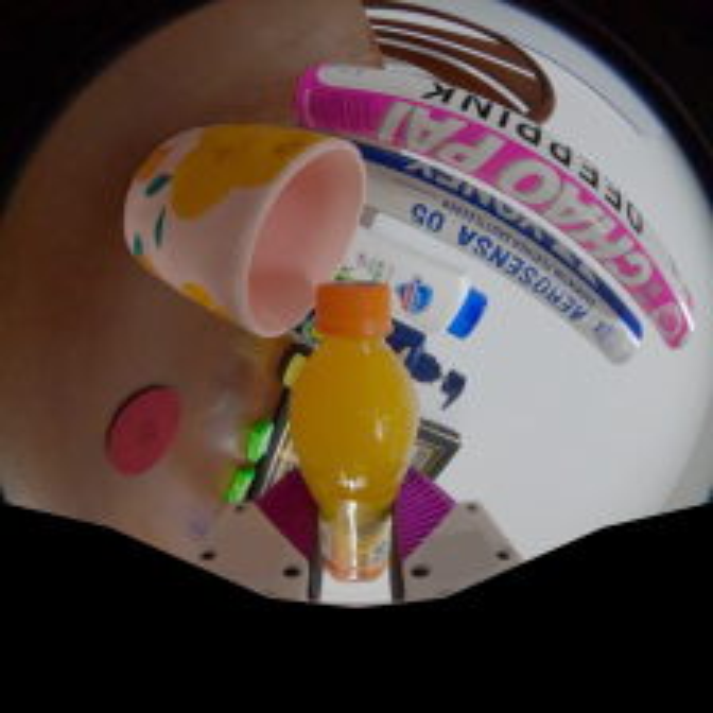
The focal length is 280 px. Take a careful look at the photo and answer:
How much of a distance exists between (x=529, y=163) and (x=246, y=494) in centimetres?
76.6

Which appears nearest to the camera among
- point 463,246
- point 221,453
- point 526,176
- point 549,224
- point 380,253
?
point 526,176

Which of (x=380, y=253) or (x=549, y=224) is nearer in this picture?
(x=380, y=253)

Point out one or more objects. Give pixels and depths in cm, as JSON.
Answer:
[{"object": "red lid", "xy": [144, 428], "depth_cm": 17.2}, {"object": "cup", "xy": [240, 218], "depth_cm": 6.7}]

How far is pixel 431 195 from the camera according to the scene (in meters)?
0.207

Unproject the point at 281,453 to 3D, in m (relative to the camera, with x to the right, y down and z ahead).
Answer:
(-0.162, 0.209, 0.549)

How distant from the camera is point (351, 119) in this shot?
14.0 cm

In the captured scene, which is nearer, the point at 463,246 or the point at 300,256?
the point at 300,256

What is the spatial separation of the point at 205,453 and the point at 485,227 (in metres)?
0.399

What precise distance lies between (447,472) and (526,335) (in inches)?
14.12

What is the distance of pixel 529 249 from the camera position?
0.196 meters

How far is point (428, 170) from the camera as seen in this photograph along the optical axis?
205 mm

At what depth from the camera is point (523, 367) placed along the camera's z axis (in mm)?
498

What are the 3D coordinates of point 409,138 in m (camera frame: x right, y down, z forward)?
(0.034, -0.144, 0.141)

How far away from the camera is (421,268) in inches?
9.81

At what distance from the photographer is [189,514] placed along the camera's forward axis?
0.992ft

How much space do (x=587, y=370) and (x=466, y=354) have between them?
1.018ft

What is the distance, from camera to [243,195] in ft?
0.216
